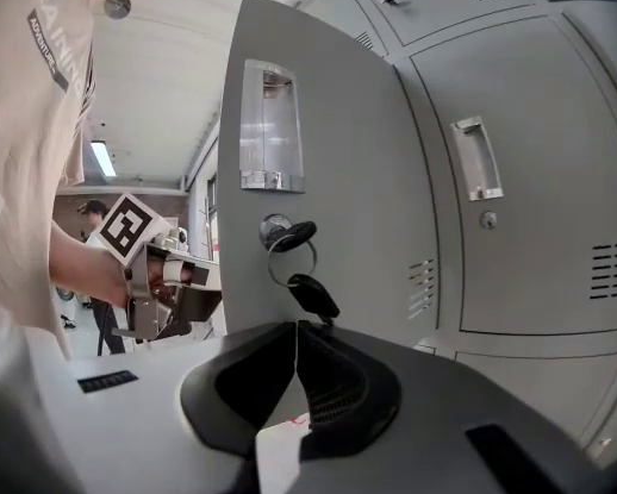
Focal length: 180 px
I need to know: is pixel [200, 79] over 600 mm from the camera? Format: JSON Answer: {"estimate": true}
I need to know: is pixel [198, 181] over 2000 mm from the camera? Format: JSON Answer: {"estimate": true}
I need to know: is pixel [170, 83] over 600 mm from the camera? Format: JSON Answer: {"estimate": true}
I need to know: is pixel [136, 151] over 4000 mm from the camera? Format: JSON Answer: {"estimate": false}
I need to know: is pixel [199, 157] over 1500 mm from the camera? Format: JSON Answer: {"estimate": true}
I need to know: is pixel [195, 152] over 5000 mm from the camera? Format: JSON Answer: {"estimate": false}
